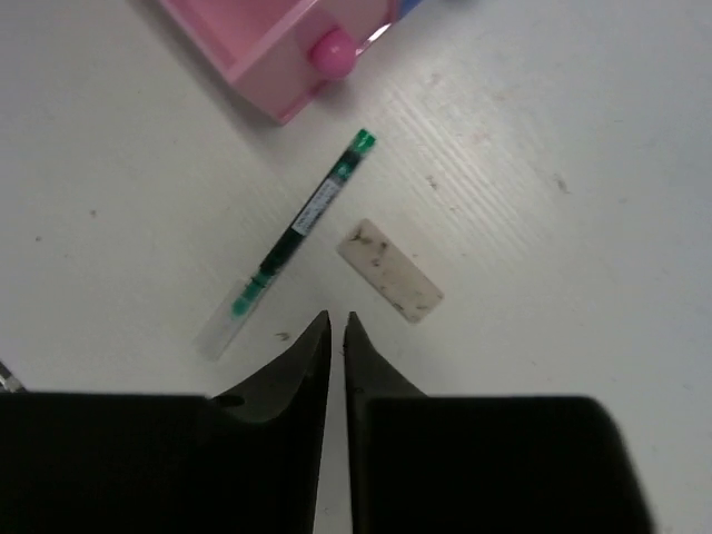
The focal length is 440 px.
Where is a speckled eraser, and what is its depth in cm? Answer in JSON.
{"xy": [389, 270], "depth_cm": 21.6}
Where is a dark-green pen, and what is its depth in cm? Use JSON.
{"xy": [292, 239], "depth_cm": 21.6}
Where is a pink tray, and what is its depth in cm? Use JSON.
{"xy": [267, 43], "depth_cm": 13.8}
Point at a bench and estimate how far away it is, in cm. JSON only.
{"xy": [579, 134], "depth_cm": 20.5}
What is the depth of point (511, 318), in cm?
22.0
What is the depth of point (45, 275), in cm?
23.6
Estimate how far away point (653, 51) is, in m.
0.20
